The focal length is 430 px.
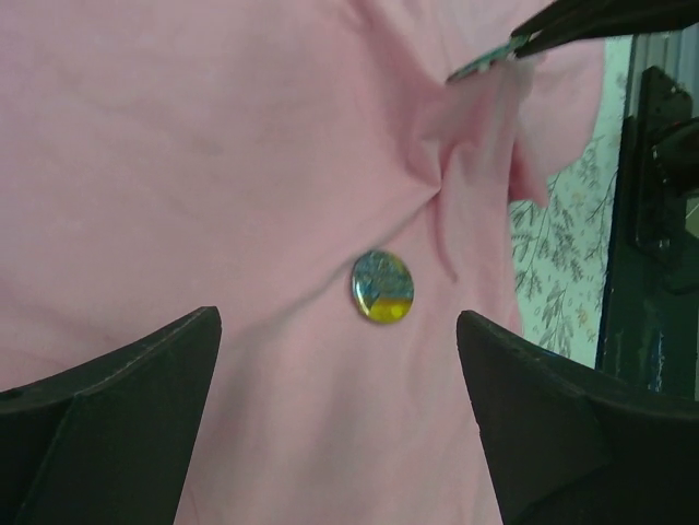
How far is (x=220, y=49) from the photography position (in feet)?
0.780

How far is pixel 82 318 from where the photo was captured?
191mm

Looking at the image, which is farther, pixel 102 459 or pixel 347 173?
pixel 347 173

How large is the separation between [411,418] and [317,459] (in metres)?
0.062

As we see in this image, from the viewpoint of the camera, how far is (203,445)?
20.5cm

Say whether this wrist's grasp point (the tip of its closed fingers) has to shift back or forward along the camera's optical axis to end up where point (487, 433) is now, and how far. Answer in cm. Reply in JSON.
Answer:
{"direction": "back", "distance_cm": 3.1}

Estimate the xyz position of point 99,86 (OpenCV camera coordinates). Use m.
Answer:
(-0.119, -0.089, 0.209)

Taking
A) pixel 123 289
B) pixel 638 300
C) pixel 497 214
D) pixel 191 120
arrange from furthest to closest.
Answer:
1. pixel 638 300
2. pixel 497 214
3. pixel 191 120
4. pixel 123 289

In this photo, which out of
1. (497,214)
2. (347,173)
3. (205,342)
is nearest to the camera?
(205,342)

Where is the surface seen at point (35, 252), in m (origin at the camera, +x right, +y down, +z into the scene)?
(-0.136, -0.006, 0.188)

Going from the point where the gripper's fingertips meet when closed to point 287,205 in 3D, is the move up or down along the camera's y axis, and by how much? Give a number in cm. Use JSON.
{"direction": "up", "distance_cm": 5.2}

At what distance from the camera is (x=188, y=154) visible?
0.222 metres

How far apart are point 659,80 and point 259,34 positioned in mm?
403

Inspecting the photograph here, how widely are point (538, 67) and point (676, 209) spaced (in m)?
0.194

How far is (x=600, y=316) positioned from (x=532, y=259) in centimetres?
8.3

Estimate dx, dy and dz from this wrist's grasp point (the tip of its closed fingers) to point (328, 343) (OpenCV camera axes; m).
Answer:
(-0.006, 0.025, 0.089)

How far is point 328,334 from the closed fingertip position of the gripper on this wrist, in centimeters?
9.2

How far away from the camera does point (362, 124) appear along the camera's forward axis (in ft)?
0.887

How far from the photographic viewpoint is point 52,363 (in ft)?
0.604

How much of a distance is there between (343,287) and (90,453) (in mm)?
182

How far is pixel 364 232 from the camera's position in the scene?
0.258 metres

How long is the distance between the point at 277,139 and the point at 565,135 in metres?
0.252

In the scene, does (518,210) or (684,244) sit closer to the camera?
(518,210)

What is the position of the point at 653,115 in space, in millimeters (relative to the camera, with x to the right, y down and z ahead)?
(300, -145, 405)

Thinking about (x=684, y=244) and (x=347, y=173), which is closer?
(x=347, y=173)

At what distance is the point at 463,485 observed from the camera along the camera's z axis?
0.260m

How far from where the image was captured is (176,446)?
0.111 m
